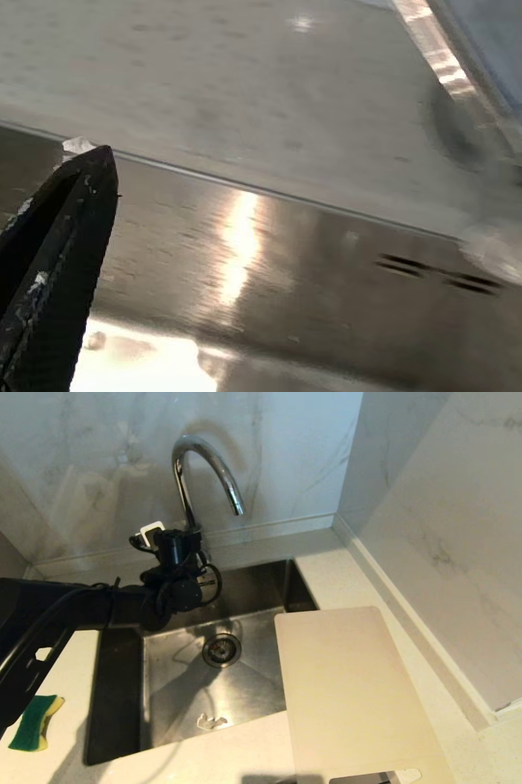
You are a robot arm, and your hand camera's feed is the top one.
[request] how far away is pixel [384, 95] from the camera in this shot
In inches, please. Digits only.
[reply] 11.6
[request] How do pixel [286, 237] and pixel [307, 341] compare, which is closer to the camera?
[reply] pixel [286, 237]
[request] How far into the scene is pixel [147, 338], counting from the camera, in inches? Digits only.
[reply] 17.1
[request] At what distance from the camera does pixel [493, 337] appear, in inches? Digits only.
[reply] 12.9
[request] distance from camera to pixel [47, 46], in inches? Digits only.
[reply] 11.3
